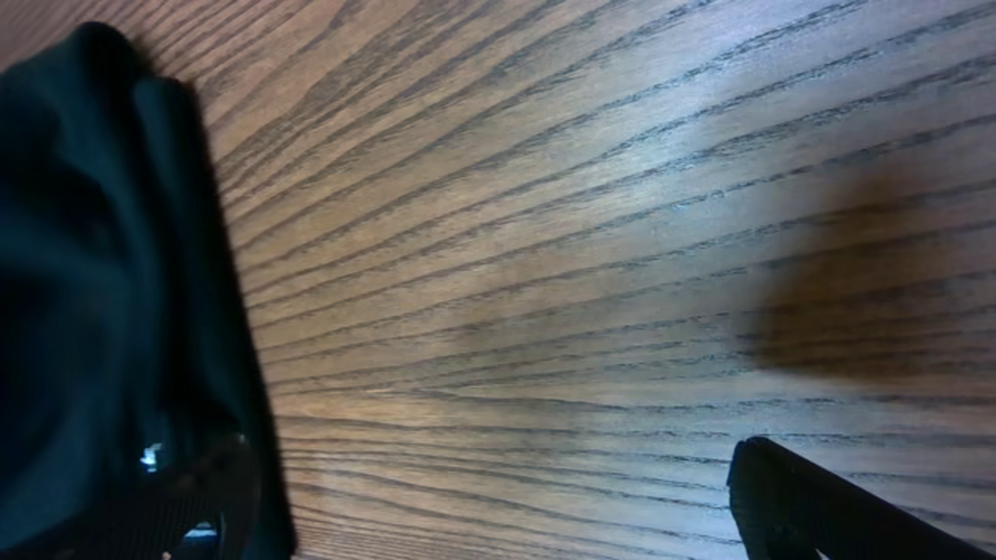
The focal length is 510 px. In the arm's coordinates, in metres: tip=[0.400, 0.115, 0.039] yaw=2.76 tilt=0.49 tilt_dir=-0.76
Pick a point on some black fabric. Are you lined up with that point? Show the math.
Black fabric: pixel (129, 371)
Going straight down, the gripper lands at: (572, 367)
Error right in the picture ≈ -0.181 m
Error up in the picture ≈ -0.032 m
Picture right, in the arm's axes = (cos(yaw), sin(yaw)) = (cos(2.76), sin(2.76)) = (-0.928, 0.372)
Picture up, in the arm's axes = (-sin(yaw), cos(yaw)) = (-0.372, -0.928)
Move = error right × picture right + error up × picture up = -0.181 × (-0.928, 0.372) + (-0.032) × (-0.372, -0.928) = (0.180, -0.038) m
New position = tip + move = (0.400, 0.115) + (0.180, -0.038) = (0.580, 0.077) m
Distance to move = √(0.180² + (-0.038)²) = 0.184 m
Lined up (within 0.02 m)? 0.184 ≥ 0.02, so no
